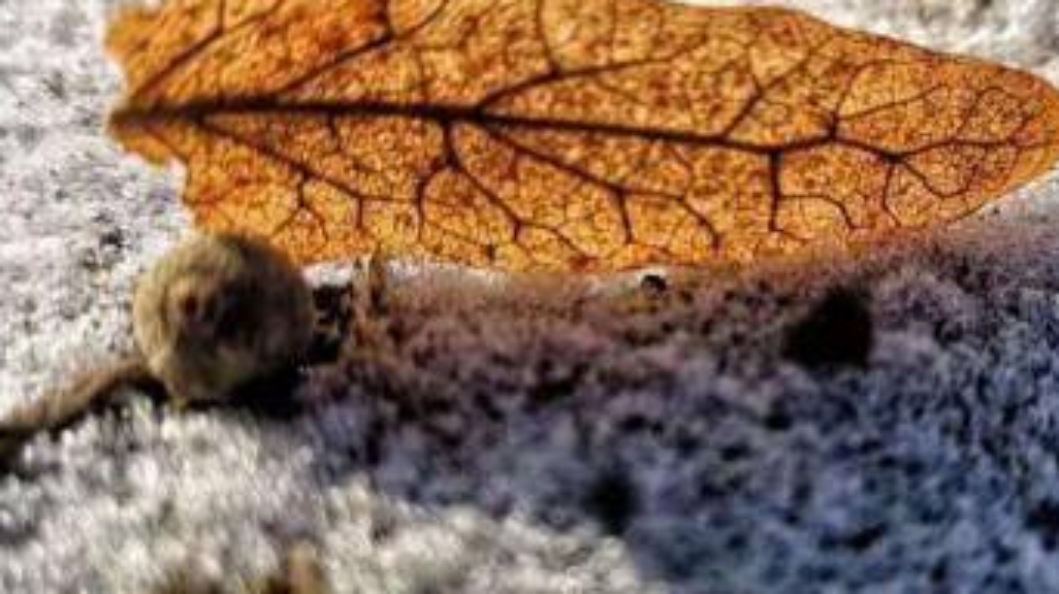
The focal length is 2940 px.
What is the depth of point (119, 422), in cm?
13.0
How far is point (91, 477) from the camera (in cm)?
12.8
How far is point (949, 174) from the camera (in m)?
0.135
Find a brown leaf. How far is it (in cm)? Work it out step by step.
Position in the image: (546, 106)
Opposite edges: (109, 51), (1057, 153)
Size in the image = √((1057 - 109)² + (153 - 51)²) = 953 px
Real size ≈ 4.3 cm
Distance from the camera = focal length · real size / size in the image = 2940 · 4.3 / 953 = 13.3 cm
